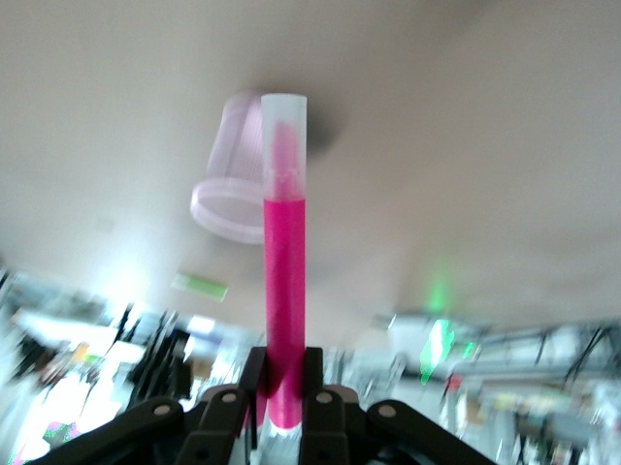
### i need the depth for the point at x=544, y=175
14.4in.

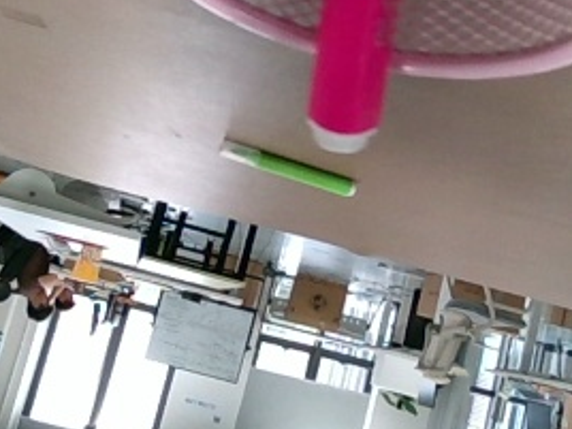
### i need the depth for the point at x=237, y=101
23.3in.

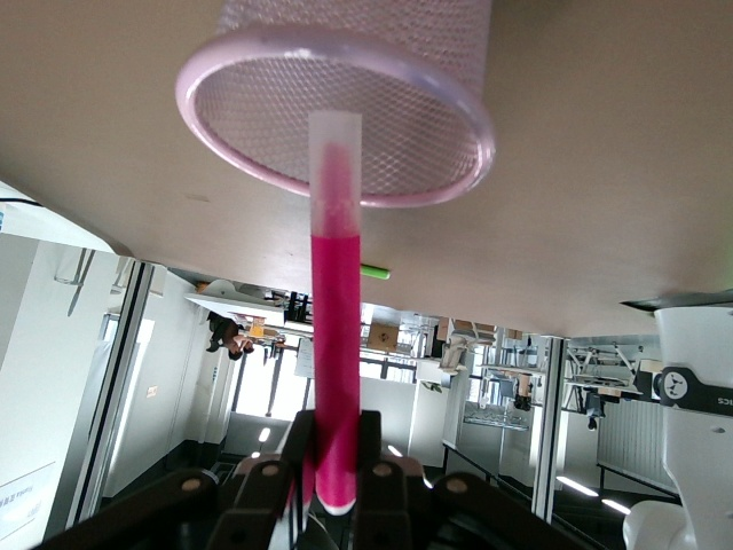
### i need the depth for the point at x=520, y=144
11.5in.

